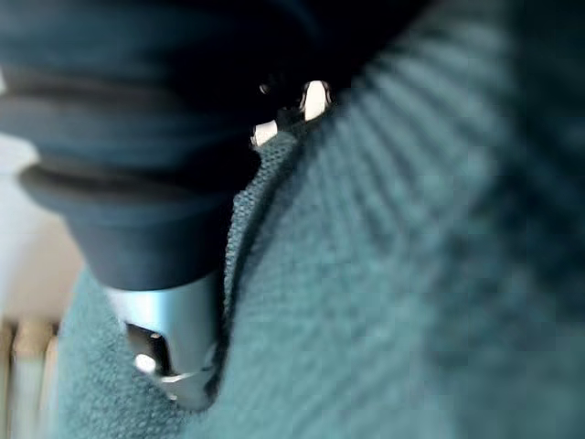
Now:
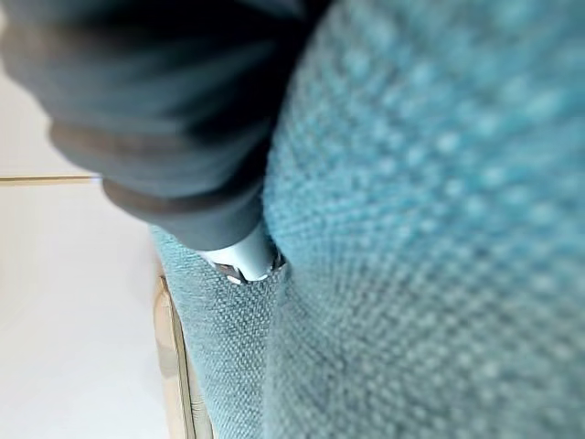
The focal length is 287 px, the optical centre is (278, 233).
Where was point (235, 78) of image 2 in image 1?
moved
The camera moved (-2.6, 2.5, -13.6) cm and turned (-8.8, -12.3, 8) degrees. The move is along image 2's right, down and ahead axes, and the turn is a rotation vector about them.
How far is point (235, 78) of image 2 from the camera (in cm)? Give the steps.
Same point in image 1: it moved, so can't triangulate
Estimated depth: about 7.4 cm
